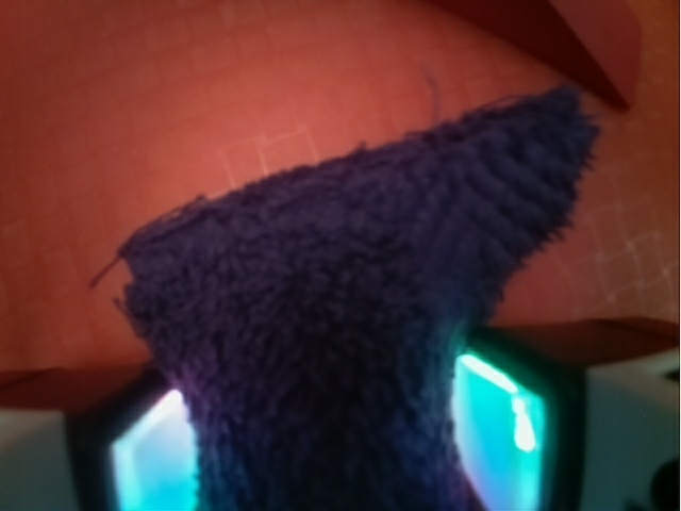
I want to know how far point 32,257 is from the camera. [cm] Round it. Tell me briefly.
Along the camera's viewing axis, point 32,257 is 6 cm out.
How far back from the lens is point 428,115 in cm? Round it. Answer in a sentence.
The distance between the camera and point 428,115 comes out to 7 cm.
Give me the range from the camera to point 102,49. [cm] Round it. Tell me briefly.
The depth of point 102,49 is 7 cm.
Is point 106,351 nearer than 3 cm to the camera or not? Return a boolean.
False
